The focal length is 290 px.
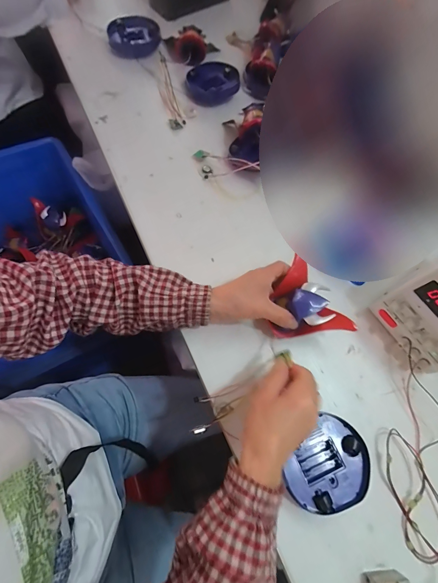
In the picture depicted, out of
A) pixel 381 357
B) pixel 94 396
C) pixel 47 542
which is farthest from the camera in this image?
pixel 94 396

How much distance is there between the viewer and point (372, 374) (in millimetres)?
436

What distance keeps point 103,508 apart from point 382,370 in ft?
1.41

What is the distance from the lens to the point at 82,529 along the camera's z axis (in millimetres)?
345

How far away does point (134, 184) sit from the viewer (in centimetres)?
51.7

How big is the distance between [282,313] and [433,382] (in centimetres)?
26.7

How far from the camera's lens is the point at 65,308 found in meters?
0.33

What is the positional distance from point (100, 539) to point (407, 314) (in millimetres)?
490

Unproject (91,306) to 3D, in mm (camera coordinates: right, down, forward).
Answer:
(-151, 18, 345)

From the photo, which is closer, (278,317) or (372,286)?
(278,317)

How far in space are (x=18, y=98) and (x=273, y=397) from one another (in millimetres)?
849

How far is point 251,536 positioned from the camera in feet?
0.84

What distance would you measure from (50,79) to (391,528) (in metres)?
1.18

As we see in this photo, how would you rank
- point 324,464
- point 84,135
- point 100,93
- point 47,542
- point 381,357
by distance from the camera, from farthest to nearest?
point 84,135 > point 100,93 > point 381,357 > point 324,464 > point 47,542

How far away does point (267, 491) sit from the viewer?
26.6cm

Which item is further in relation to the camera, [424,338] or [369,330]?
[369,330]

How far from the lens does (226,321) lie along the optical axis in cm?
40.4

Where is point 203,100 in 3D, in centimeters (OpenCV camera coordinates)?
(-3.0, -38.7, 59.1)

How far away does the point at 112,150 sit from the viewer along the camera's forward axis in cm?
52.8

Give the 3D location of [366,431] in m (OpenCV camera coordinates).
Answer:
(0.206, 0.196, 0.407)

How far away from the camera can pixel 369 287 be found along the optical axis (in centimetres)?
48.8

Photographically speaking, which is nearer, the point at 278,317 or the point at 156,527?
the point at 278,317

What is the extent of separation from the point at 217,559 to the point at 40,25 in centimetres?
85.6
